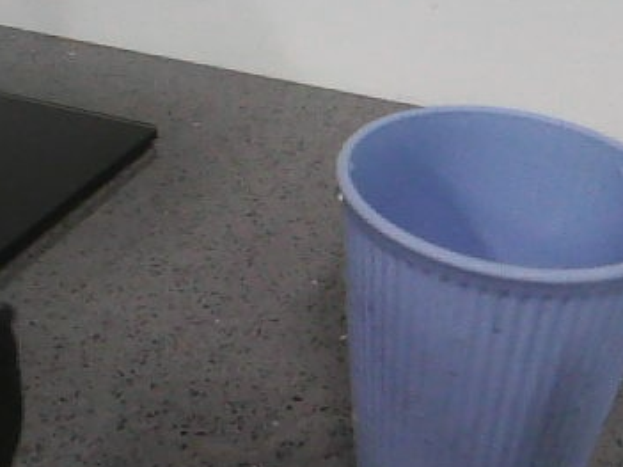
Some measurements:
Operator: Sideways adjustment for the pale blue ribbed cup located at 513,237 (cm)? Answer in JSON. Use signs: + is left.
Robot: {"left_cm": -4.4}
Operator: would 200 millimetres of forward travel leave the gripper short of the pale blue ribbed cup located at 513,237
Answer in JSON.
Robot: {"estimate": false}
